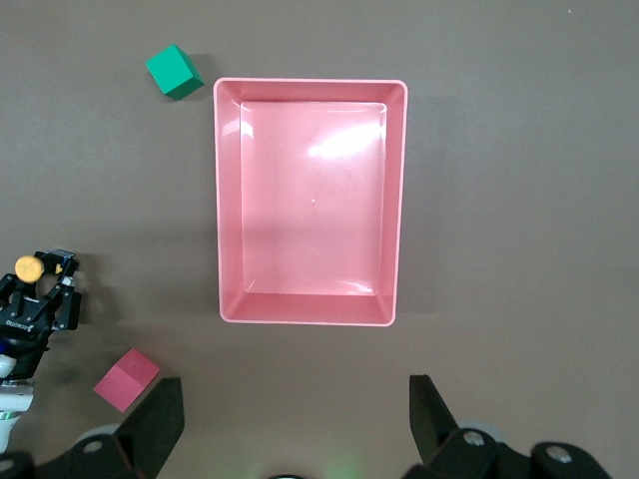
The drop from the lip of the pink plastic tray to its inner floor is 9.2 cm.
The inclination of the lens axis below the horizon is 79°.
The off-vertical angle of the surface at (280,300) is 5°.
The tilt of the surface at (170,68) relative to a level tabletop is 2°.
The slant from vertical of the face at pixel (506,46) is 90°.
